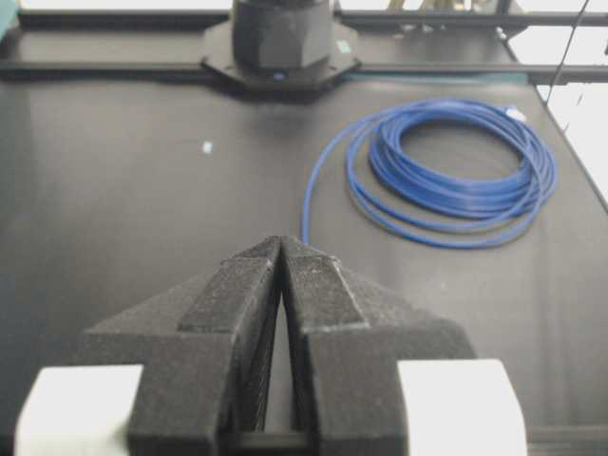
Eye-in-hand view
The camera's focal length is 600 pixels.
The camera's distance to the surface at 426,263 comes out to 56.9 centimeters.
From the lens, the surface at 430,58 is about 92.6 centimeters away.
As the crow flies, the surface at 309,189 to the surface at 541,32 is 61.5 centimeters.
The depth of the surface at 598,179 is 68.4 centimeters.
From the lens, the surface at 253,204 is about 63.3 centimeters away.
